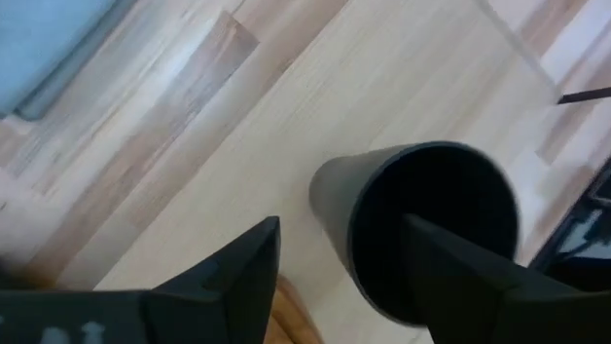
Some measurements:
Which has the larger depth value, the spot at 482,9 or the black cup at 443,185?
The spot at 482,9

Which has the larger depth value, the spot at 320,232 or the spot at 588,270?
The spot at 588,270

